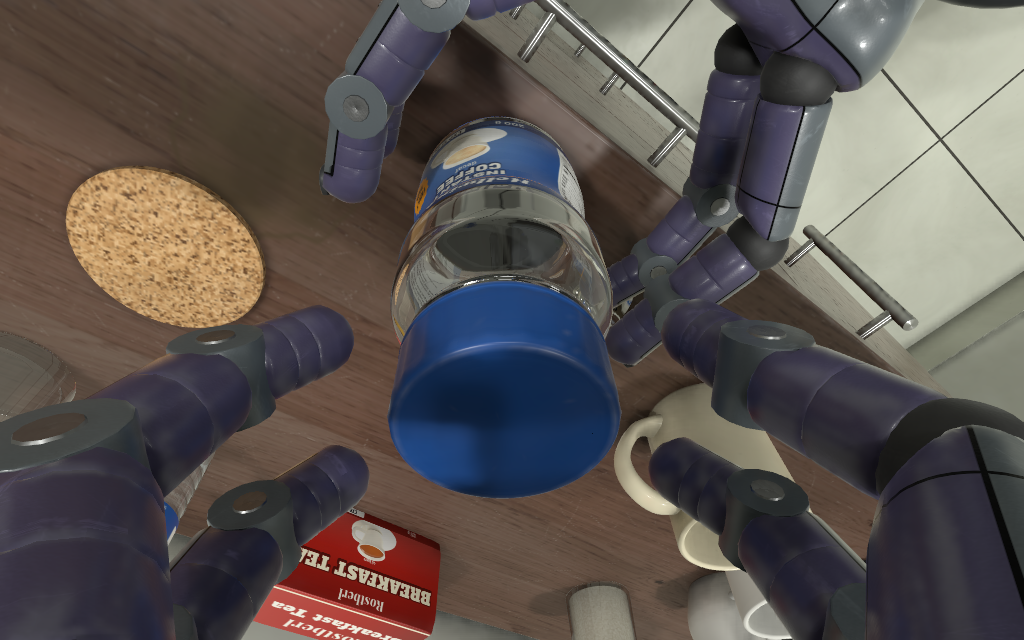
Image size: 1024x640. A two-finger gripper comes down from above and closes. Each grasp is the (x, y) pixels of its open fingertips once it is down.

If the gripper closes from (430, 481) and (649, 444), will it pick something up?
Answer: No

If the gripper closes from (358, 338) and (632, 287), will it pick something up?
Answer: Yes

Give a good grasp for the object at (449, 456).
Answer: [[364, 347], [636, 338]]

